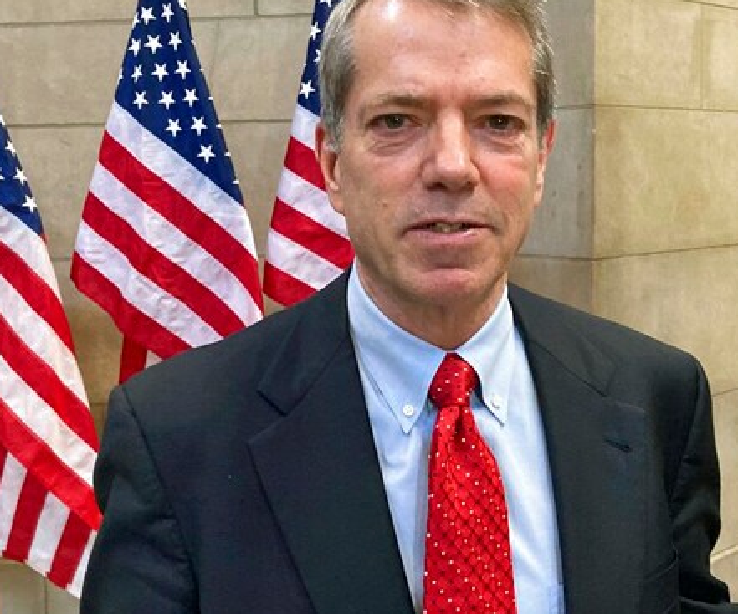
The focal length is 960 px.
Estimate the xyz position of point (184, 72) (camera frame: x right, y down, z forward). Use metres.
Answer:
(-0.60, -0.77, 3.19)

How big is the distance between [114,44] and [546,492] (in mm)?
2906

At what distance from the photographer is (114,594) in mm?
1291

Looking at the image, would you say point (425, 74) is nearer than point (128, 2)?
Yes

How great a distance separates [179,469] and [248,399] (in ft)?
0.47

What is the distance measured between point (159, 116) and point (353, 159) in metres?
1.94

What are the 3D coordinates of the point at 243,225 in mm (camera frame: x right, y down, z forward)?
(-415, -272, 3212)

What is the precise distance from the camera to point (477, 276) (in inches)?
54.7

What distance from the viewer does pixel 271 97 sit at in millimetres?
3804

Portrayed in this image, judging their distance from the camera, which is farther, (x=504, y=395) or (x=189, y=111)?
(x=189, y=111)

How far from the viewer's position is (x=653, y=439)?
5.09 feet

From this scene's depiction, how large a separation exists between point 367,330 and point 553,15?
93.8 inches

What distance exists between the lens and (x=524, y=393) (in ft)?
5.08

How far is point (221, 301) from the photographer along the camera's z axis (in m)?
3.19

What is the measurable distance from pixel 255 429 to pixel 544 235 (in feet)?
7.93

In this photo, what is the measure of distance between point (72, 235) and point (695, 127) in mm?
2487

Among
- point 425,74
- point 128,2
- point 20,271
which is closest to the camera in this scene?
point 425,74

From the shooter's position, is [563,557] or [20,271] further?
[20,271]

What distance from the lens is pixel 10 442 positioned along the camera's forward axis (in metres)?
3.13

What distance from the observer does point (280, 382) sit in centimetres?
142

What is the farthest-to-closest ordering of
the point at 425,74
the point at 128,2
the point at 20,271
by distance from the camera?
the point at 128,2 > the point at 20,271 > the point at 425,74

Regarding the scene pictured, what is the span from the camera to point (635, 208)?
11.6 feet

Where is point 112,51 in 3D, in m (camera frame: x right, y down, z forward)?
(-0.99, -0.99, 3.76)
